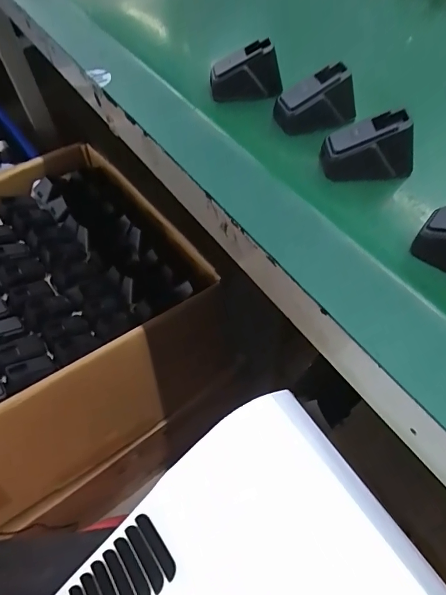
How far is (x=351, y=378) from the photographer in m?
0.286

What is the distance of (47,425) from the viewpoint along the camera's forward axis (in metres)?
0.606

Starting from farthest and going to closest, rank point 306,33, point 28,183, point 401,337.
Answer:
point 306,33, point 28,183, point 401,337

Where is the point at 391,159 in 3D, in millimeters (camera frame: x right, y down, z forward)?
(130, -106, 317)

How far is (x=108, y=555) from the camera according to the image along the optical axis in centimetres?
22.7

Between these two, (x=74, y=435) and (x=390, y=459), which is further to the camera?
(x=390, y=459)

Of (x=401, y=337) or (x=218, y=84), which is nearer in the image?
(x=401, y=337)

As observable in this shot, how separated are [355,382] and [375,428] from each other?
591mm

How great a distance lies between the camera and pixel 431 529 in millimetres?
789

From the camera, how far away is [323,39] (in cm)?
106.8

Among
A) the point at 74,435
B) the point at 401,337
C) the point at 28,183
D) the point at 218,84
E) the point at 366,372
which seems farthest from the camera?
the point at 28,183

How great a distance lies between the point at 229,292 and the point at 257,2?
709 millimetres

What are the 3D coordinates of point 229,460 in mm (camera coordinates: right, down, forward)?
(4, 93, 236)

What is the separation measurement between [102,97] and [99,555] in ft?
1.325

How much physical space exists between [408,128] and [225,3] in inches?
31.04

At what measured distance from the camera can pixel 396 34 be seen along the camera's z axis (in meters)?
1.126

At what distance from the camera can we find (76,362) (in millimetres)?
587

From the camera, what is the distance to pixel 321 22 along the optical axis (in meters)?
1.019

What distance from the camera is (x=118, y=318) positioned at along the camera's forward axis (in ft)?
2.127

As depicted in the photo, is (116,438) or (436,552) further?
(436,552)

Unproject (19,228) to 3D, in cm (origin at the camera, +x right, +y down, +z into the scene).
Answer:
(-37.0, -12.6, 74.6)

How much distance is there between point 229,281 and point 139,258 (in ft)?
0.602

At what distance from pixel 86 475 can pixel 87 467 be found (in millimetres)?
13
